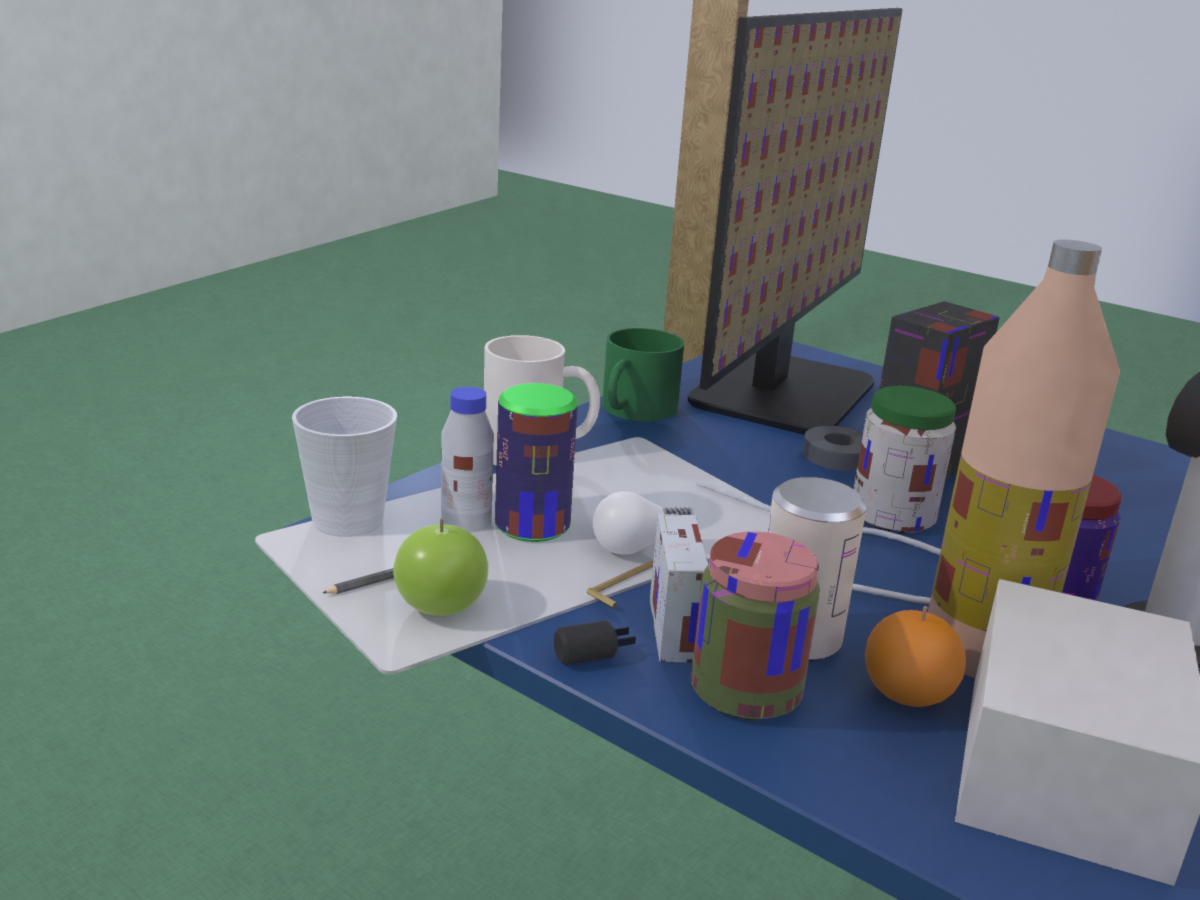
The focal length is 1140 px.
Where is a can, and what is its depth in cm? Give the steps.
Position in the image: (535, 461)
Opposite edges: (532, 541), (538, 383)
Size in pixels = √((538 − 532)² + (541 − 383)²) = 158 px
Actual size ≈ 13.3 cm
Depth = focal length × actual size ÷ size in pixels = 1140 × 13.3 ÷ 158 = 96.0 cm
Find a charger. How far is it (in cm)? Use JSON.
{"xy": [589, 642], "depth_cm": 80.1}
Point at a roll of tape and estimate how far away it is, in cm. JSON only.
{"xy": [833, 447], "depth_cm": 115.2}
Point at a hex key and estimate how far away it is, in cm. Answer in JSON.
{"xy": [614, 581], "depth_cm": 90.6}
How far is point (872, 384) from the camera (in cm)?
136.9
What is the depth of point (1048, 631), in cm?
72.8
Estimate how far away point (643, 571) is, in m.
0.931
